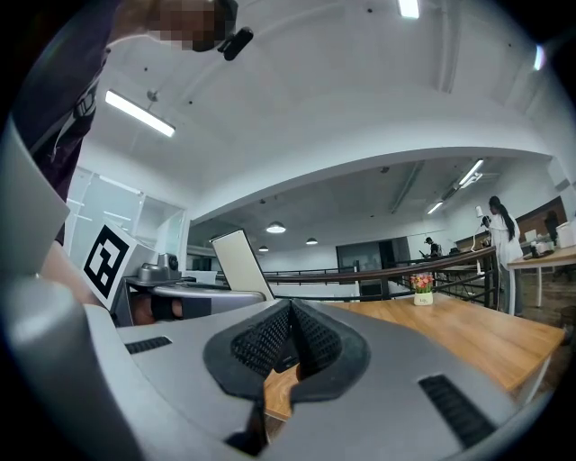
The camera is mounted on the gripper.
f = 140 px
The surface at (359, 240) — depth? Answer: Roughly 235.8 inches.
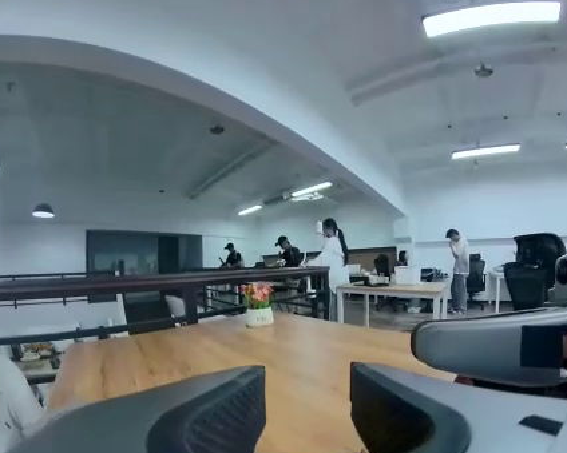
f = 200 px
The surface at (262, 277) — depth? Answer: Roughly 54.2 inches.
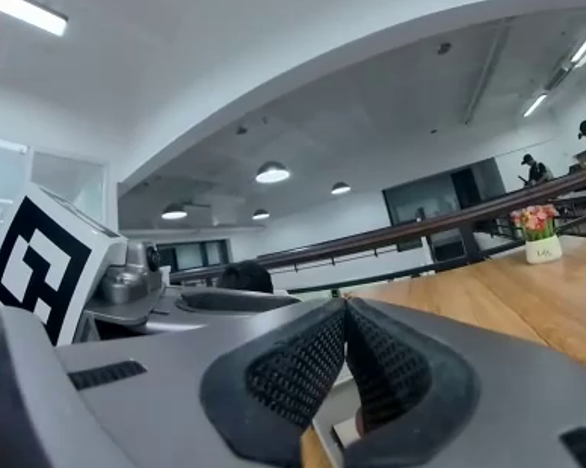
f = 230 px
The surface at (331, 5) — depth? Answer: Roughly 45.7 inches.
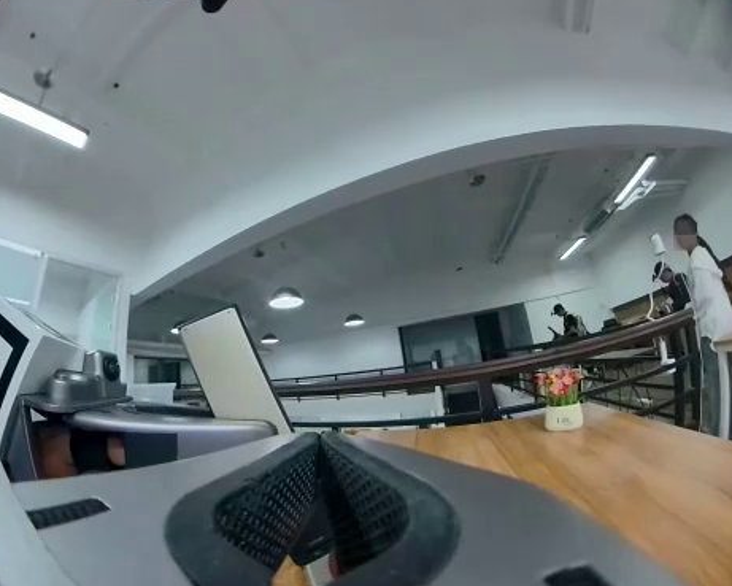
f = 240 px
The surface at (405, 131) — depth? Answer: Roughly 59.7 inches.
